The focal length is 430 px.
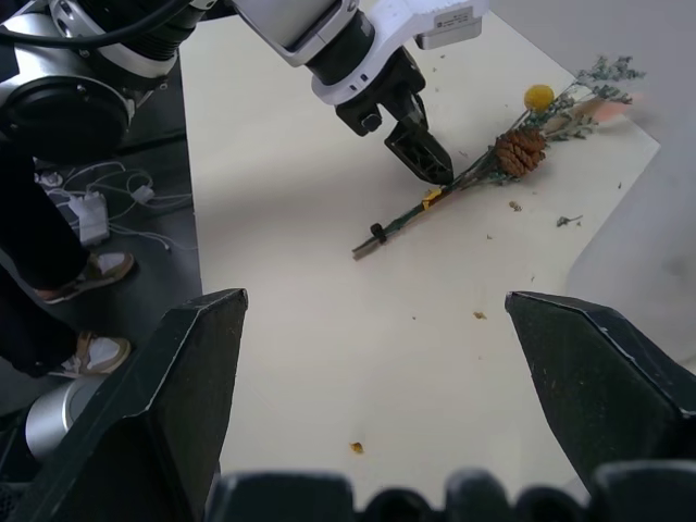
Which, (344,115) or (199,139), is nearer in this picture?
(344,115)

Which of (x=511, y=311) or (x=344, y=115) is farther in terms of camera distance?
(x=344, y=115)

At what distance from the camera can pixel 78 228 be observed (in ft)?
4.147

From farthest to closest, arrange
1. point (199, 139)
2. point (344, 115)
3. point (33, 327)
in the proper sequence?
point (33, 327) → point (199, 139) → point (344, 115)

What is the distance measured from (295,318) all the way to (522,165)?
22.4cm

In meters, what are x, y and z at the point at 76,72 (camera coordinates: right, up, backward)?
(-0.152, 0.108, -0.243)

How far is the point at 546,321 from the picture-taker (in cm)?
8.7

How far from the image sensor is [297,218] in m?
0.352

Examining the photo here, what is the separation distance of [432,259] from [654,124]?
25.7cm

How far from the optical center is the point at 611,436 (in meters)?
0.068

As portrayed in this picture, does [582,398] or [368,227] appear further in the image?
[368,227]

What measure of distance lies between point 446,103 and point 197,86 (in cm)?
28.1

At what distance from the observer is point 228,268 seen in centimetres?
32.6

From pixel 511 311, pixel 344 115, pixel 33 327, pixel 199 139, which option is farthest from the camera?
pixel 33 327

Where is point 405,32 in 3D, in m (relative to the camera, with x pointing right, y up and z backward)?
(0.039, 0.141, -0.263)

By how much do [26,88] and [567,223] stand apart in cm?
36.4

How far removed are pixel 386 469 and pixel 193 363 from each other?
0.194 metres

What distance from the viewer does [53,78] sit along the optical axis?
9.30 inches

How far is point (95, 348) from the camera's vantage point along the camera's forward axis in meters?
1.026

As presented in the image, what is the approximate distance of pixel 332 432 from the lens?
9.64 inches

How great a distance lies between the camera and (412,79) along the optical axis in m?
0.294

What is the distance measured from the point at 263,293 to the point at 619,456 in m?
0.262

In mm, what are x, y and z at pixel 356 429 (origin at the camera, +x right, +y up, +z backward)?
(8, -97, -245)
